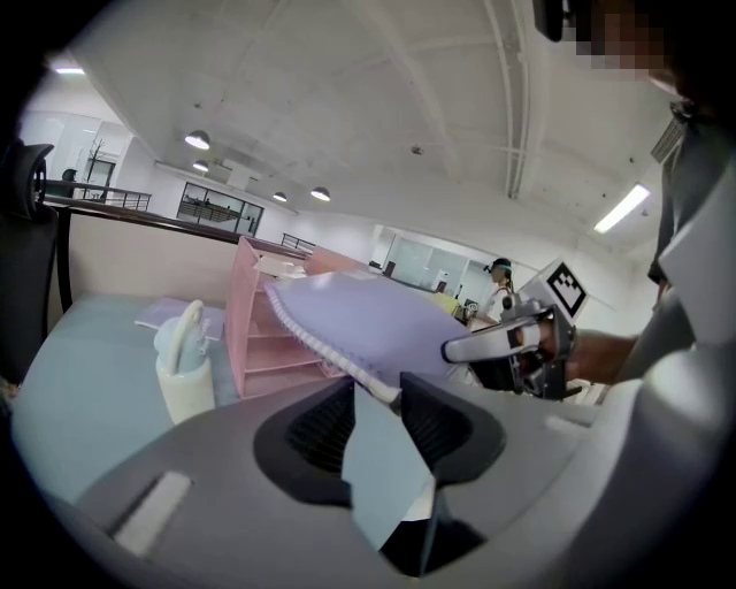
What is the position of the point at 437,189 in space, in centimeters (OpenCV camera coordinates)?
(156.5, -236.6, 352.4)

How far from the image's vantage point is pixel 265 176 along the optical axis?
16.117 ft

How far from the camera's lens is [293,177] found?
515.1 cm

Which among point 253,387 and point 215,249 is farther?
point 215,249

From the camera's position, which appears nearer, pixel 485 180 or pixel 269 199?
pixel 485 180

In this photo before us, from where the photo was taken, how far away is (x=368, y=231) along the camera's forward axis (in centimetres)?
491.4

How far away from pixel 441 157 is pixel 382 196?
179.8 centimetres

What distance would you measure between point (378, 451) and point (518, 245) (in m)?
4.119

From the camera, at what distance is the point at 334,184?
4943 mm

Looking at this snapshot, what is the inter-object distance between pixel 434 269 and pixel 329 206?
12.680 feet

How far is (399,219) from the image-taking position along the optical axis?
13.322ft

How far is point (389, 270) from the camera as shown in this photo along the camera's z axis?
423.6 centimetres

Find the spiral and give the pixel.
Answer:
(334, 352)

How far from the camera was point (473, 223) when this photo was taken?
10.682ft

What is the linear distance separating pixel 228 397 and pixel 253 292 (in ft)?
0.763

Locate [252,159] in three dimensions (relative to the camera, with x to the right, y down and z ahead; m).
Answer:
(-3.812, -4.265, 4.116)

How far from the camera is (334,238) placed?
5390 mm

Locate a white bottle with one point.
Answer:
[184,374]

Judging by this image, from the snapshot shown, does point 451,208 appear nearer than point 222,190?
Yes
